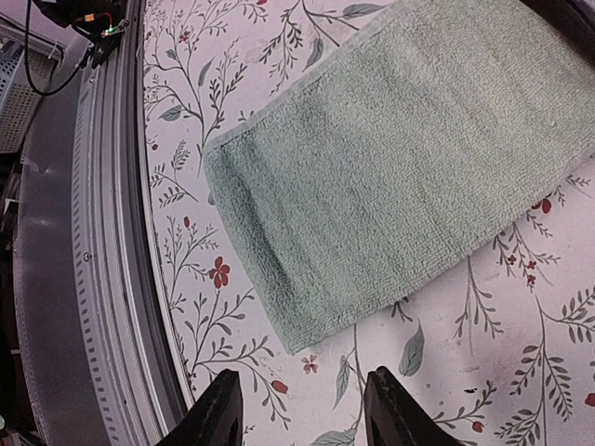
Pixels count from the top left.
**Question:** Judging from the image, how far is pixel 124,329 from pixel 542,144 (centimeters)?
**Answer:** 32.3

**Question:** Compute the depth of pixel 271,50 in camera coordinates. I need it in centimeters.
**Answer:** 20.4

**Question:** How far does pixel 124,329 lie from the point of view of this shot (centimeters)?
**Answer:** 24.4

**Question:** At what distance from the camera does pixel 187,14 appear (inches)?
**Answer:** 10.8

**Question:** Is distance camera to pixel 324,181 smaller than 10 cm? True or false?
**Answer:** False.

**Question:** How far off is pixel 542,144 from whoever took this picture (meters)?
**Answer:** 0.106

